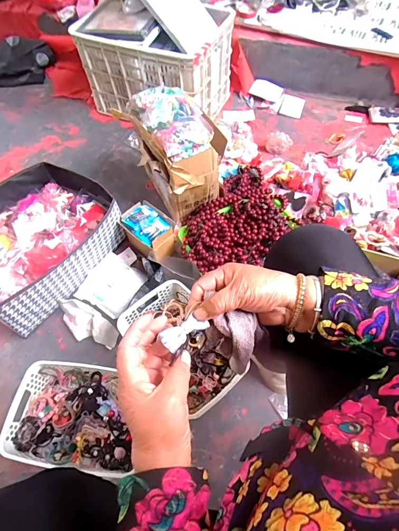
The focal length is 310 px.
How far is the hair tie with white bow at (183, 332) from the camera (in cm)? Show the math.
Edge pixels: (168, 351), (207, 320)
Physical span ≈ 5.0 cm
Span in the image = √((207 - 168)² + (351 - 320)²) = 50 px
Distance from the camera = focal length × physical span / span in the image = 310 × 5.0 / 50 = 31.0 cm
